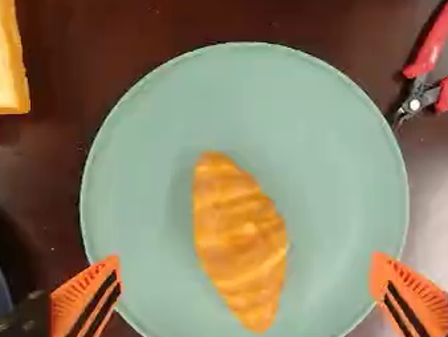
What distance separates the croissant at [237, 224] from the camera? 0.221 metres
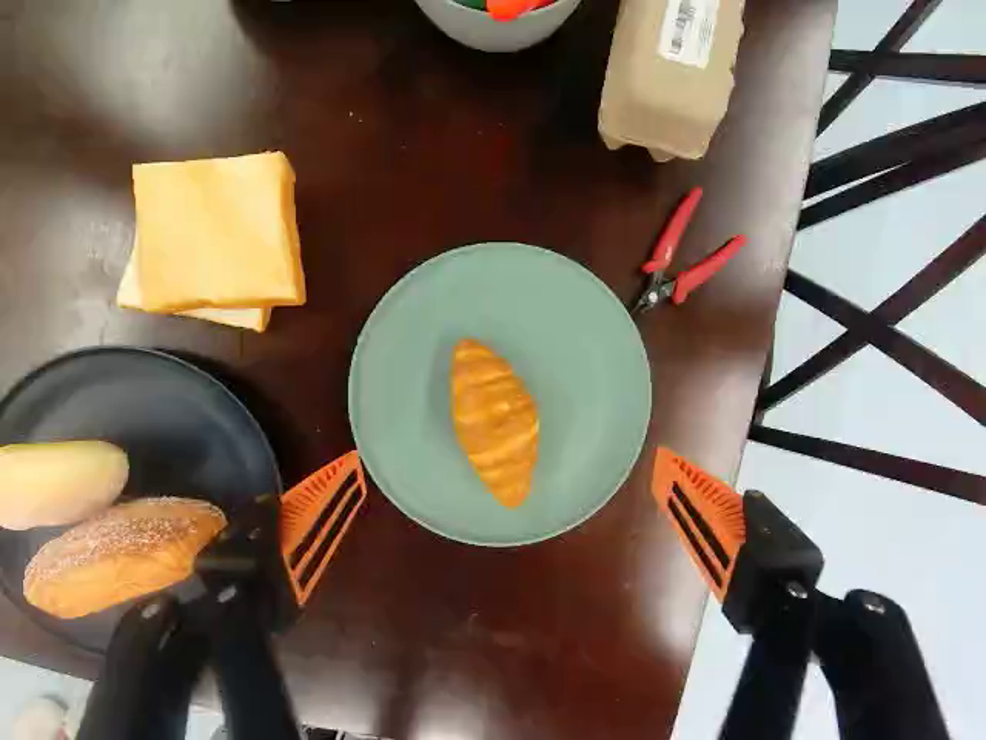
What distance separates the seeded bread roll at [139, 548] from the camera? 0.249 metres
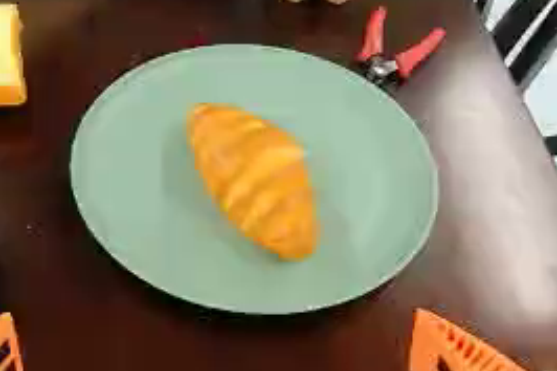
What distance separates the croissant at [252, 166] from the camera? 0.315 metres
